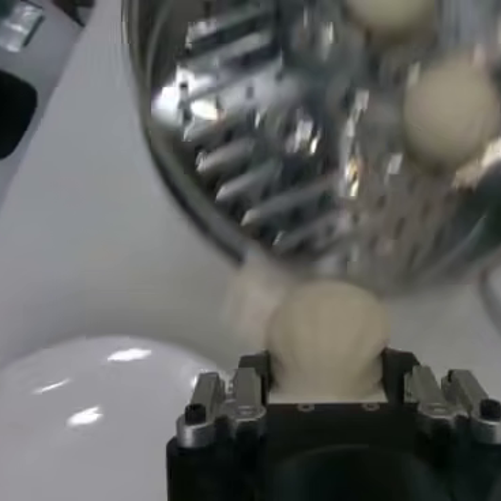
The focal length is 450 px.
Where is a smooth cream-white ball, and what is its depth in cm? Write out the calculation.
Location: (454, 101)
Edges: (422, 74), (479, 152)
Apparent size = sqrt((479 - 422)^2 + (152 - 74)^2) = 97 px
Physical size: about 6.9 cm
Distance = focal length * physical size / apparent size = 450 * 6.9 / 97 = 32.0 cm
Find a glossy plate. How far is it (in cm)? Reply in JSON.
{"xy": [60, 432], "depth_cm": 39.2}
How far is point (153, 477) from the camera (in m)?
0.406
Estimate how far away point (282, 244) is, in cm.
31.3
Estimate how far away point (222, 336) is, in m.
0.439
